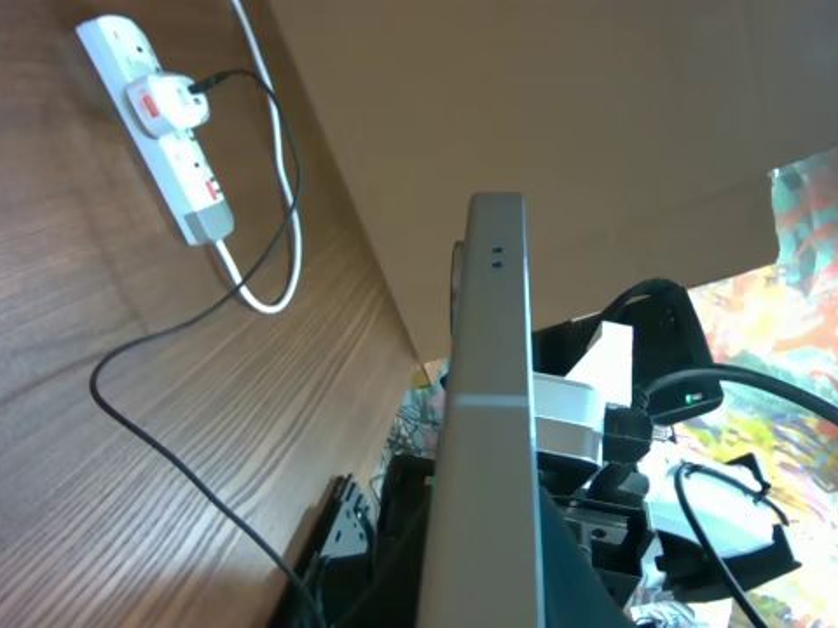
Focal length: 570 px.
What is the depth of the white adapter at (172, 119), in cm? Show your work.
True size ≈ 7.2 cm
Endpoints: (133, 141), (206, 102)
Size in the image = √((206 - 133)² + (141 - 102)²) = 83 px
Depth = focal length · true size / size in the image = 570 · 7.2 / 83 = 49.4 cm
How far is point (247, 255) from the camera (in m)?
0.62
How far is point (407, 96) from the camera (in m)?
0.88
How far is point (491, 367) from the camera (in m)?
0.08
